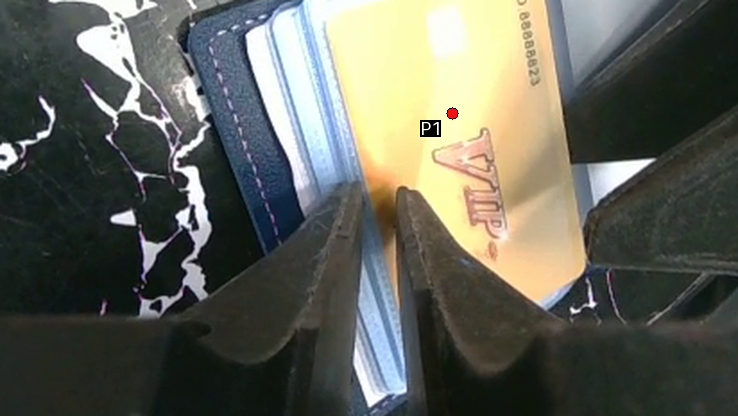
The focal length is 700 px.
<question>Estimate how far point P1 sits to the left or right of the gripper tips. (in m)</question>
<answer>For point P1: 0.017 meters right.</answer>
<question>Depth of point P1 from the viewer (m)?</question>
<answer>Around 0.154 meters.</answer>
